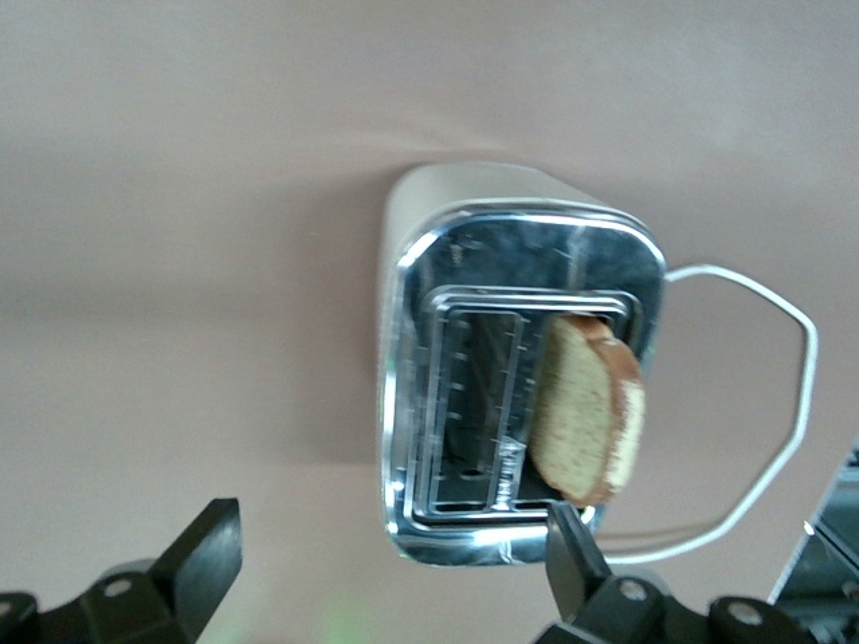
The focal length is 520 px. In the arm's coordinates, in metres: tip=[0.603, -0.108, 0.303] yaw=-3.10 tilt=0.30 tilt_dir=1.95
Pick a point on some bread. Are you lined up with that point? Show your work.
Bread: at (588, 403)
Spot straight below the gripper: (385, 343)
Gap right in the picture ≈ 0.105 m
Gap up in the picture ≈ -0.028 m
Picture right, in the arm's axes = (cos(yaw), sin(yaw)) = (cos(-3.10), sin(-3.10)) = (-0.999, -0.042)
Picture up, in the arm's axes = (-sin(yaw), cos(yaw)) = (0.042, -0.999)
Move = gap right × picture right + gap up × picture up = 0.105 × (-0.999, -0.042) + (-0.028) × (0.042, -0.999) = (-0.106, 0.024) m
Goal = tip + move = (0.603, -0.108) + (-0.106, 0.024) = (0.497, -0.084) m
Length of the move = √((-0.106)² + 0.024²) = 0.109 m
Lined up (within 0.02 m)? 0.109 ≥ 0.02, so no
